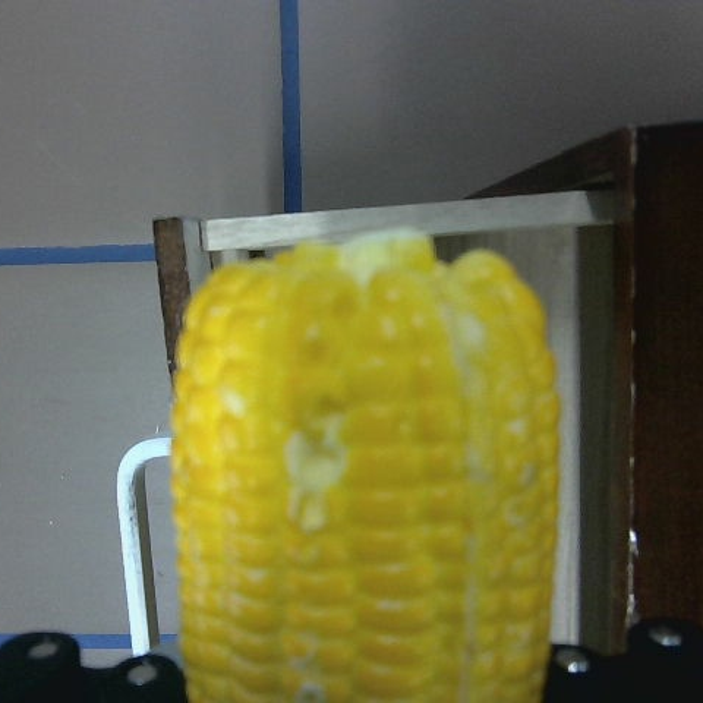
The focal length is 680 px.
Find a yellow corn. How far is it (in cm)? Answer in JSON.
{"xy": [365, 416], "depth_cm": 8.6}
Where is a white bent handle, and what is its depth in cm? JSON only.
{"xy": [131, 475], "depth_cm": 25.3}
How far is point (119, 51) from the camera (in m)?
0.379
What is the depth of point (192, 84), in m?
0.380
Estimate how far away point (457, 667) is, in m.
0.092
